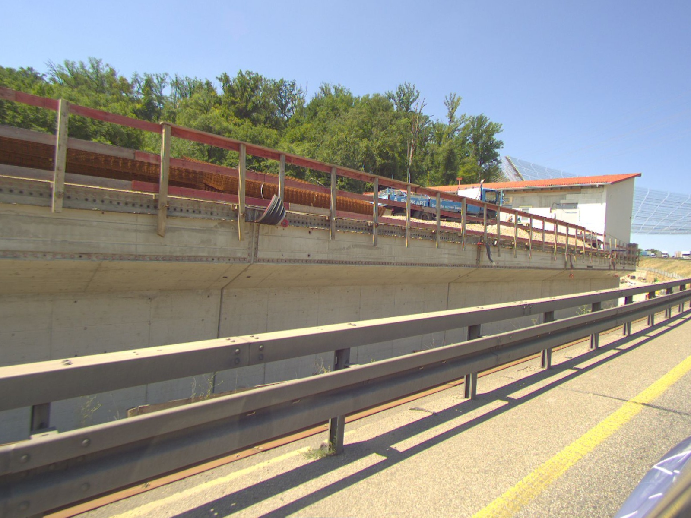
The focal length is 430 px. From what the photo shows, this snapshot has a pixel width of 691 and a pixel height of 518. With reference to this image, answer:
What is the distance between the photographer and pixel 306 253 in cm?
1018

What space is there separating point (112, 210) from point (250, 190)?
354 cm

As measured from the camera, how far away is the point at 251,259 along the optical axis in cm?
912

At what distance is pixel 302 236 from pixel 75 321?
492 centimetres

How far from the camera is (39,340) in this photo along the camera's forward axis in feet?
24.1

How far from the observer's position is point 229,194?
8494 millimetres

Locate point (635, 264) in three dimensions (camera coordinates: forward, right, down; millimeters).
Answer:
(36699, 23827, 439)

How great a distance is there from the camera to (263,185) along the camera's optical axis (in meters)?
10.2

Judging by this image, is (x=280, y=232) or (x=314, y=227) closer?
(x=280, y=232)

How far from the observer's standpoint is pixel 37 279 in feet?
22.5

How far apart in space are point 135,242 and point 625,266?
36218 mm

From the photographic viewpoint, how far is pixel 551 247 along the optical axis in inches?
855

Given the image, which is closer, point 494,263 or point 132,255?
point 132,255

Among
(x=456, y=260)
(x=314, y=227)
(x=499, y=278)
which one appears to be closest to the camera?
(x=314, y=227)

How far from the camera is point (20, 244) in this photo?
20.3 ft

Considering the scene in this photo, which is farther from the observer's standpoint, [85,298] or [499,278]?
[499,278]

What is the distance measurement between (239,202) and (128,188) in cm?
214

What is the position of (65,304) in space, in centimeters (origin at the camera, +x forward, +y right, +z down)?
(759, -513, 81)

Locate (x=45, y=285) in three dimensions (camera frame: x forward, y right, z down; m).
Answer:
(7.18, -5.20, 0.45)

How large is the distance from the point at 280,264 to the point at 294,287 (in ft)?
5.83

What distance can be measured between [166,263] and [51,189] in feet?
7.21

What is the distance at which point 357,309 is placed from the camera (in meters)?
13.3

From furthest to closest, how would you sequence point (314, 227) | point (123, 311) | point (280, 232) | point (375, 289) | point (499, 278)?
point (499, 278) > point (375, 289) > point (314, 227) > point (280, 232) > point (123, 311)
